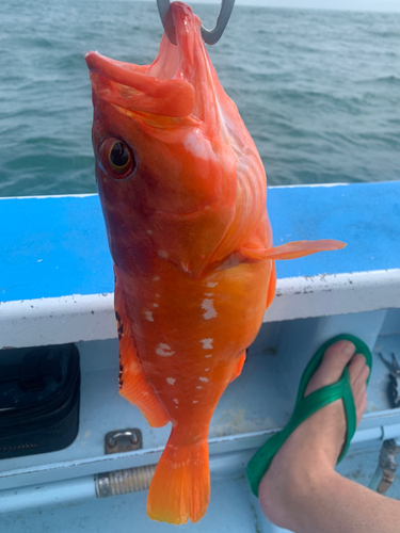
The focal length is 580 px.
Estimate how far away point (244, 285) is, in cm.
45.1
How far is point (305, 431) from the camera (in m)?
0.78
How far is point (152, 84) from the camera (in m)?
0.37
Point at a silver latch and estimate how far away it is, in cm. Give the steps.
Position in the image: (123, 440)
Opposite edges: (105, 445), (141, 437)
Span in pixels = √((141 − 105)² + (445 − 437)²) = 37 px
Actual span ≈ 4.9 cm
Distance = focal length × actual span / span in pixels = 580 × 4.9 / 37 = 76.8 cm
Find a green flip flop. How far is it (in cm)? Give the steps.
Position in the image: (310, 407)
Opposite edges: (251, 486), (366, 345)
Span in pixels = √((366 − 251)² + (486 − 345)²) = 182 px
Actual span ≈ 24.8 cm
Distance = focal length × actual span / span in pixels = 580 × 24.8 / 182 = 79.0 cm
